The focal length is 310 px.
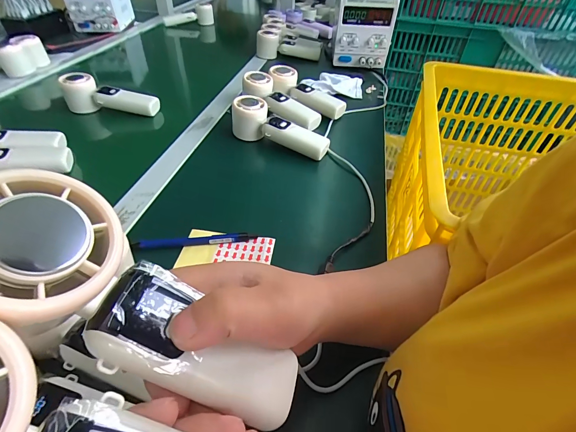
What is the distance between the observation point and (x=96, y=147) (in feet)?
1.997

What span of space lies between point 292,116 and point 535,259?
0.449 metres

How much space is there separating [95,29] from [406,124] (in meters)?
1.077

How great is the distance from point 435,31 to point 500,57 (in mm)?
230

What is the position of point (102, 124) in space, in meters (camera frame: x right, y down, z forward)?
(-0.355, -0.175, 0.592)

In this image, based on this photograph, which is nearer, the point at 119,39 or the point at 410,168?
the point at 410,168

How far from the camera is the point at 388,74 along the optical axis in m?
1.080

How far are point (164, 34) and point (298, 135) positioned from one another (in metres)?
0.875

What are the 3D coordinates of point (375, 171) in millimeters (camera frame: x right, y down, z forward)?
(128, -66, 451)

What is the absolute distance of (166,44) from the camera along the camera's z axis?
1.092 metres

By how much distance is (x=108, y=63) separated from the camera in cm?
95.2

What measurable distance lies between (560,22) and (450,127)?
62.7 cm

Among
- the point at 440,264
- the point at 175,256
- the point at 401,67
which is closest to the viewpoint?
the point at 440,264

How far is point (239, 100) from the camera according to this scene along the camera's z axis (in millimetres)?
490

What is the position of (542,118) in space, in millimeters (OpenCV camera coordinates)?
(512, -196, 623)

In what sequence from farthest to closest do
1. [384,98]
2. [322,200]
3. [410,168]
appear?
[384,98] → [410,168] → [322,200]

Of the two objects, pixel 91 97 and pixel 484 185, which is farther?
pixel 484 185

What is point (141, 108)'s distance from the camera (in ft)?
1.824

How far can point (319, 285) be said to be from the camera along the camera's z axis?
0.668 ft

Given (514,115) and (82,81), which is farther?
(514,115)

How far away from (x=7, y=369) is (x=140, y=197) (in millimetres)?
344

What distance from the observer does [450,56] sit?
1020 millimetres

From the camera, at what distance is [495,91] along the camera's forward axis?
23.84 inches
